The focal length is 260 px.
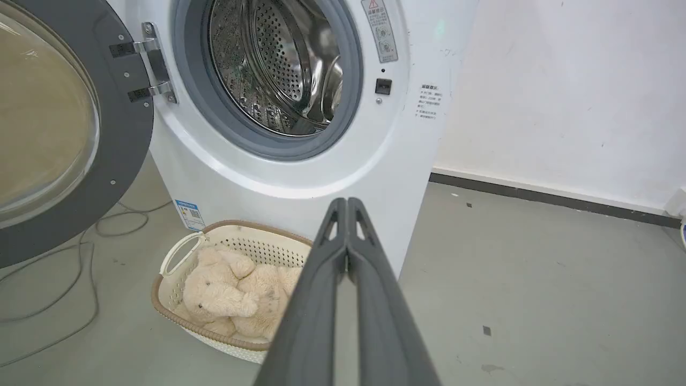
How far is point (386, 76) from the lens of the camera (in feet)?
1.252

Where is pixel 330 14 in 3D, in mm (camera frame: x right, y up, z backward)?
(-17, 241, -349)

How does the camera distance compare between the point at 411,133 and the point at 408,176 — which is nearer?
the point at 411,133

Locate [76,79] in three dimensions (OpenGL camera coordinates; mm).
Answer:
(-375, 160, -345)

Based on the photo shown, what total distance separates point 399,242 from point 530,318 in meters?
0.394

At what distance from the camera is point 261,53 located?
80.1 centimetres

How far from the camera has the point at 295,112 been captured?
86.3 centimetres

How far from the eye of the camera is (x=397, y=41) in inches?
13.77

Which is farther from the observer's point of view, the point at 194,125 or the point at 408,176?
the point at 194,125

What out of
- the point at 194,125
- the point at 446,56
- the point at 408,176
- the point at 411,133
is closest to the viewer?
the point at 446,56

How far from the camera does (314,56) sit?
2.479ft

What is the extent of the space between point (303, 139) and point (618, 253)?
1.018 metres

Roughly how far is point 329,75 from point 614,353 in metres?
0.985

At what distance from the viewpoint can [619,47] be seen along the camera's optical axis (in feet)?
2.114

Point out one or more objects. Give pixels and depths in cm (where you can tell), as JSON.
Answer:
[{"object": "grey cable", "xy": [97, 303]}, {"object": "white wall", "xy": [563, 80], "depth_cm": 72.2}]

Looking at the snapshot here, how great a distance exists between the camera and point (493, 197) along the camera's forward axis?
3.193 feet

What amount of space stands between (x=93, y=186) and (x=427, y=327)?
0.720 m

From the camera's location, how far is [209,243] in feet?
1.968
